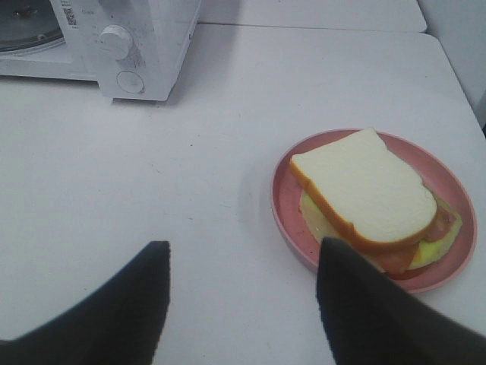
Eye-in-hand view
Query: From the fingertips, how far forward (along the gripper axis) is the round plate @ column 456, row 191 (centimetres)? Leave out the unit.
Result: 26.8
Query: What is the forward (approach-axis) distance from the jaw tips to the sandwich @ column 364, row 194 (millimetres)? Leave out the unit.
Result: 228
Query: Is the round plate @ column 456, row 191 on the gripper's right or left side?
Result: right
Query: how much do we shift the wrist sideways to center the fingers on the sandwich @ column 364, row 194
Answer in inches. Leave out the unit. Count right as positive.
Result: 4.8
